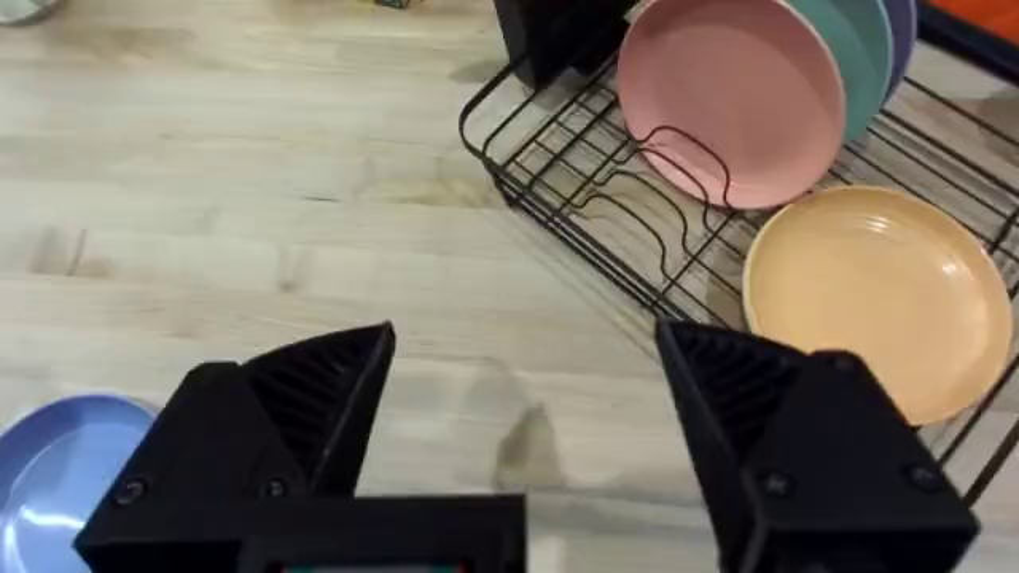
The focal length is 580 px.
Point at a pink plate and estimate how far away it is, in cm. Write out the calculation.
Position in the image: (730, 78)
Edges: (621, 104), (844, 104)
Apparent size = 844 − 621 = 223 px
Actual size ≈ 16.8 cm
Distance = focal length × actual size / apparent size = 580 × 16.8 / 223 = 43.7 cm
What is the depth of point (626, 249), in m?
0.48
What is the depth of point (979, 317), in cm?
41.0
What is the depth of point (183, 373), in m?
0.48
